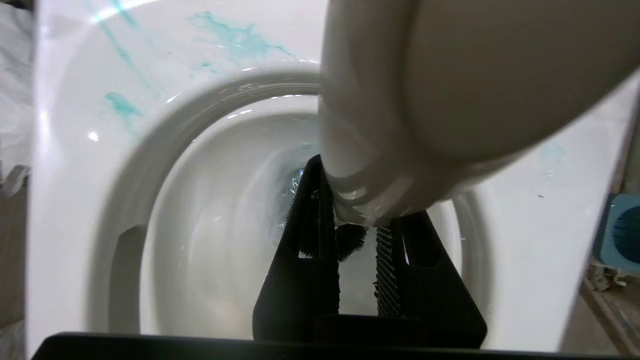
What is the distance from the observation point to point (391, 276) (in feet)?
0.284

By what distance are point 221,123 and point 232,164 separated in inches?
2.61

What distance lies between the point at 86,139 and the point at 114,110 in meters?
0.029

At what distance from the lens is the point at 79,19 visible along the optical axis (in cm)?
22.1

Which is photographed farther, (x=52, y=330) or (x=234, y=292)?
(x=234, y=292)

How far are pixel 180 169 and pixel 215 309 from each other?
6.66 inches

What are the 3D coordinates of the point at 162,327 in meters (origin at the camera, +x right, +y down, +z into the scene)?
(-0.155, 0.145, 0.312)

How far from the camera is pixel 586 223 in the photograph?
0.706 ft

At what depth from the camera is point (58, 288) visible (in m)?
0.230

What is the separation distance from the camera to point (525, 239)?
0.218 meters

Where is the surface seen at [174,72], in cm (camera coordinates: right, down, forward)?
(-10.0, -7.2, 21.9)

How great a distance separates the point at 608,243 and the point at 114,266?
23.71 inches

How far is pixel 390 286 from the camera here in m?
0.087

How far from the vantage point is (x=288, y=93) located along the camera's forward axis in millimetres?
261

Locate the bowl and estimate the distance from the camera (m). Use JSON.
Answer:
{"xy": [75, 200], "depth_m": 0.228}

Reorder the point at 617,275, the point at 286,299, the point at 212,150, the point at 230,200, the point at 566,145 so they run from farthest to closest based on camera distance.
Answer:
the point at 617,275, the point at 230,200, the point at 212,150, the point at 566,145, the point at 286,299

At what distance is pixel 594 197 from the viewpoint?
21.4 centimetres

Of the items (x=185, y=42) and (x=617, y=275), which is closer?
(x=185, y=42)
